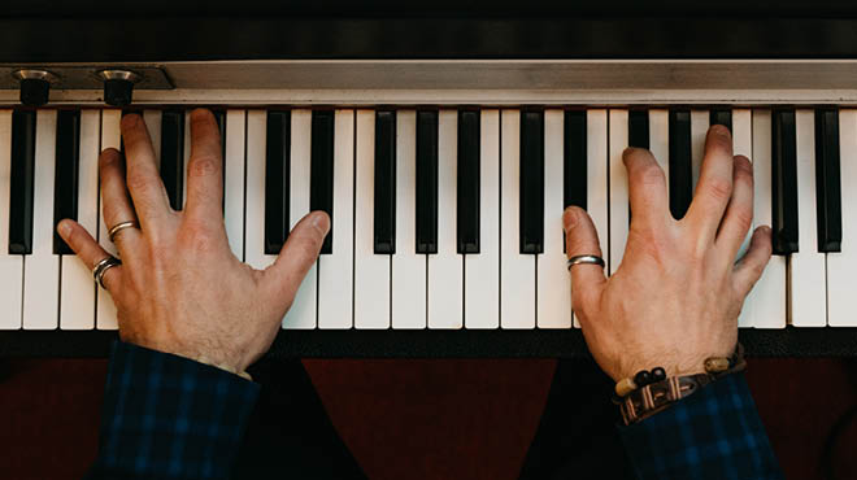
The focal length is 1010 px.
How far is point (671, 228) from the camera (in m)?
0.63
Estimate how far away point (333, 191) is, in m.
0.65
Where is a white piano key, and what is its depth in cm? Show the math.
Position in the image: (745, 151)
Edge pixels: (743, 109), (748, 324)
Apparent size = sqrt((748 - 743)^2 + (324 - 109)^2) = 215 px
True size ≈ 13.9 cm
Distance = focal length * true size / apparent size = 1010 * 13.9 / 215 = 65.3 cm
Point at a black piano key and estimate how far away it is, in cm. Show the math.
Position in the image: (827, 180)
Edge pixels: (826, 108), (830, 251)
Apparent size = sqrt((830 - 826)^2 + (251 - 108)^2) = 143 px
True size ≈ 9.1 cm
Distance = focal length * true size / apparent size = 1010 * 9.1 / 143 = 64.3 cm
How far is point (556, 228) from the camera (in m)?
0.65
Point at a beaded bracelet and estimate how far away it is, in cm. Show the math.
Position in the image: (670, 387)
Edge pixels: (618, 405), (743, 358)
Apparent size = sqrt((743 - 618)^2 + (405 - 358)^2) = 134 px
True size ≈ 8.1 cm
Distance = focal length * true size / apparent size = 1010 * 8.1 / 134 = 61.1 cm
